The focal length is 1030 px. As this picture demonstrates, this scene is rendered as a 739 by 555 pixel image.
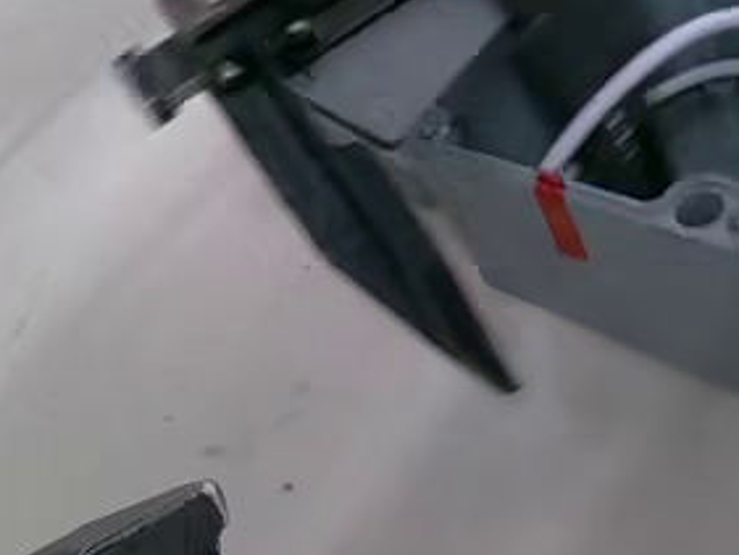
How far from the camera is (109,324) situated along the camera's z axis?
224 millimetres

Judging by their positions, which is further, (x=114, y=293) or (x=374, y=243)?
(x=114, y=293)

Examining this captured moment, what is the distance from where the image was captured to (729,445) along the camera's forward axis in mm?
165

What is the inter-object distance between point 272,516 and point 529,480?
4.6cm

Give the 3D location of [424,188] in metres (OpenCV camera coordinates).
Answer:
(0.010, -0.015, 0.177)

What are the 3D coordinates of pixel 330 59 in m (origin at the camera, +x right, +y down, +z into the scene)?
(-0.006, -0.033, 0.162)

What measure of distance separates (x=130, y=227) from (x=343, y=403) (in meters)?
0.08

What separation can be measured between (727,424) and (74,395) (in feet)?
0.42

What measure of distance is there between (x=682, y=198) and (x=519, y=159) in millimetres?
44

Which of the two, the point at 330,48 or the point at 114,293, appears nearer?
the point at 330,48

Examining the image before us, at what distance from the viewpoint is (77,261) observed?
0.24m

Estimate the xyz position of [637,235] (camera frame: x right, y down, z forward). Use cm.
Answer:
(3.9, -0.6, 14.7)

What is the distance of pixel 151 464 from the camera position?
198 mm

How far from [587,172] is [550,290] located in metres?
0.02

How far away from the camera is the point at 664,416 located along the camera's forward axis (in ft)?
0.56

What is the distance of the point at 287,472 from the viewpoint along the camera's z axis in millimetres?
187

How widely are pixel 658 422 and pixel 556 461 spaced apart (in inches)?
0.74

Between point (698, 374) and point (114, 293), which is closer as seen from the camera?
point (698, 374)

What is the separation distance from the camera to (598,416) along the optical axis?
0.17 meters

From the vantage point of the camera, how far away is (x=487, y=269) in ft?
0.62

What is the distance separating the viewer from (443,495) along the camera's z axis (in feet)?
0.57
